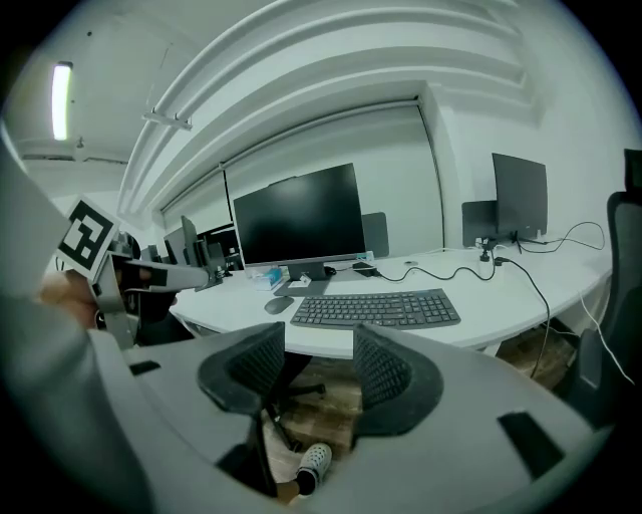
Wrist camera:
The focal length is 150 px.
shallower of the spot at (368,333) and the mouse seen at (278,302): The spot at (368,333).
range offset the spot at (192,216) behind the spot at (261,129): 65.6 centimeters.
depth of the spot at (265,226): 59.2 centimeters.
farthest of the spot at (421,210) and the spot at (323,171): The spot at (421,210).
sensor-to-spot at (429,133) distance: 72.3 centimeters.
